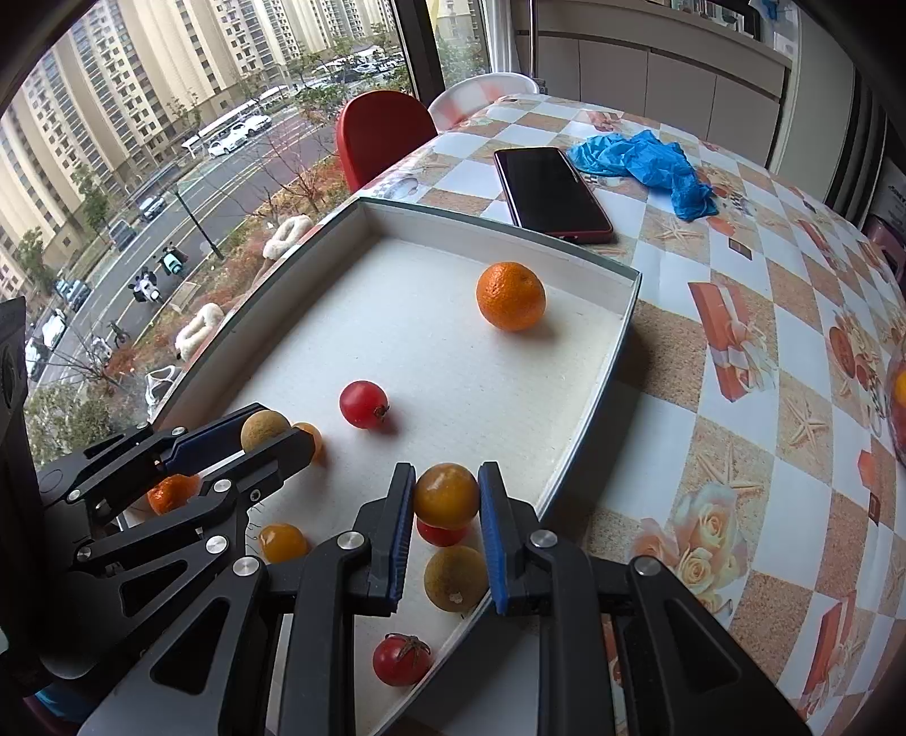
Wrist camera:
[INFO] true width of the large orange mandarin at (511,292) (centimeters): 3.6
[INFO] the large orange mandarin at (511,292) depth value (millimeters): 168
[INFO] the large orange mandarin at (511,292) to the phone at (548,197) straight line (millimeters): 143
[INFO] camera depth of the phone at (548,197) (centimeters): 24.6
